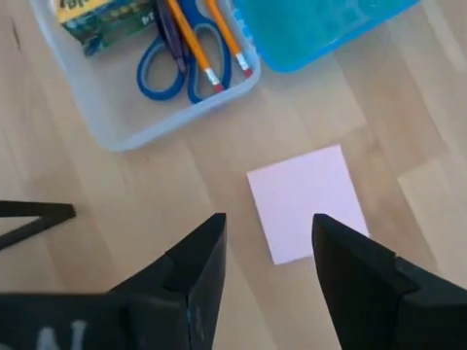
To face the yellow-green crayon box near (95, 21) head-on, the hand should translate 12.2 centimetres left and 8.1 centimetres up.
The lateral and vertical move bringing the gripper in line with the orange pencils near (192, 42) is 4.7 centimetres left and 6.6 centimetres up.
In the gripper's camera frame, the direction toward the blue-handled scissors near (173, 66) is up.
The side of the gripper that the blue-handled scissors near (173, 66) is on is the left.
